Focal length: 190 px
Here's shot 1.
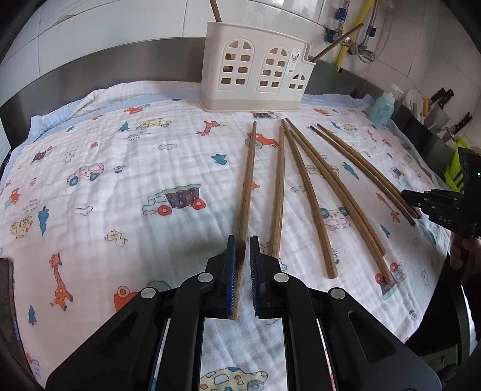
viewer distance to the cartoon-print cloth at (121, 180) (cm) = 15
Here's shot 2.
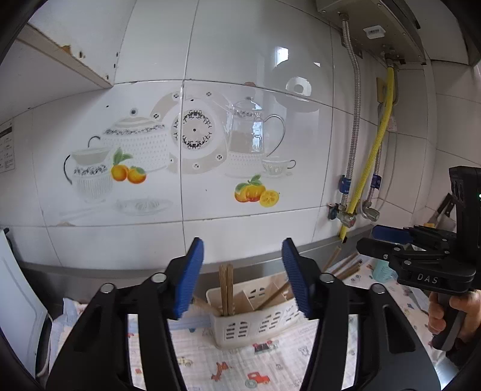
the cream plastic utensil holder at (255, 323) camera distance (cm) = 26
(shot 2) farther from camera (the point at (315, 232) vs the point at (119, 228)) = point at (315, 232)
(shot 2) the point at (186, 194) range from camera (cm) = 32
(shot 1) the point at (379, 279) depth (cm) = 13
